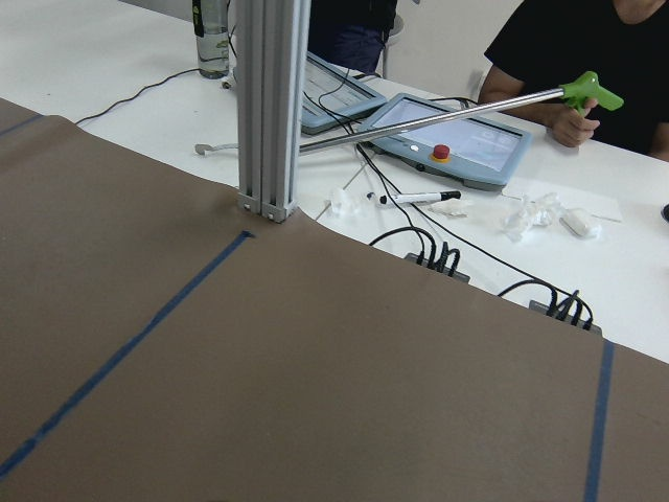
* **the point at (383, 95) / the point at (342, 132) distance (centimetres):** 16.0
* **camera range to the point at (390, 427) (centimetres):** 40.2
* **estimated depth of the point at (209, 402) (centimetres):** 40.2
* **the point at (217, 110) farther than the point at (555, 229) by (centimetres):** 18.6
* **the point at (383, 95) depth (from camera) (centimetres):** 103.0
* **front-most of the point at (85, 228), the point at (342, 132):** point at (85, 228)
